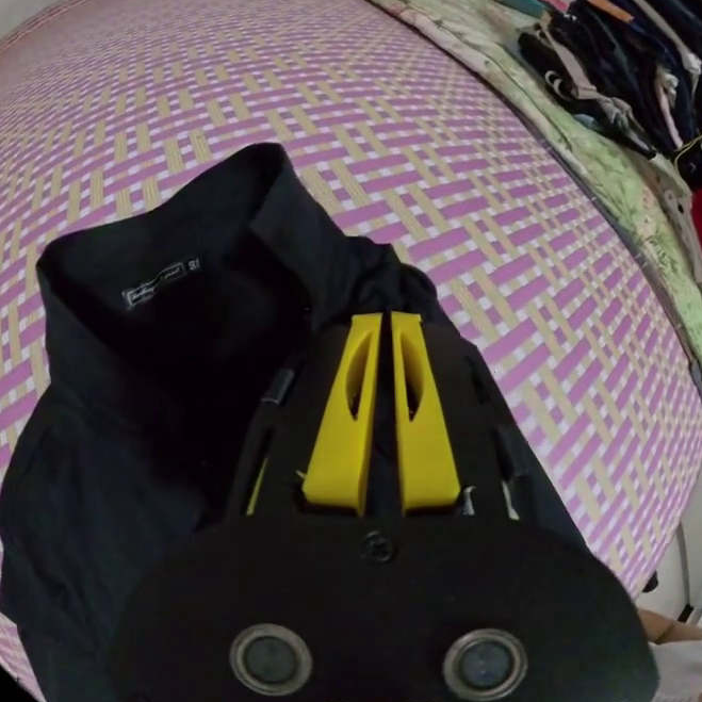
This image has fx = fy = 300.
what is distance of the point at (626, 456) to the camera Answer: 18.7 cm
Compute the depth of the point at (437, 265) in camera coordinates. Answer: 20.5 cm
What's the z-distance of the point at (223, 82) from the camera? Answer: 22.8 cm
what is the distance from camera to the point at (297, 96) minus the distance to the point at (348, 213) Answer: 3.1 cm
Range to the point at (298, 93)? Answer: 23.7 cm
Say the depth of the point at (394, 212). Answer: 21.1 cm
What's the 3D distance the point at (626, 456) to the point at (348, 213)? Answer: 31.7 cm
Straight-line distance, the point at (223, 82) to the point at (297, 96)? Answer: 9.2 cm
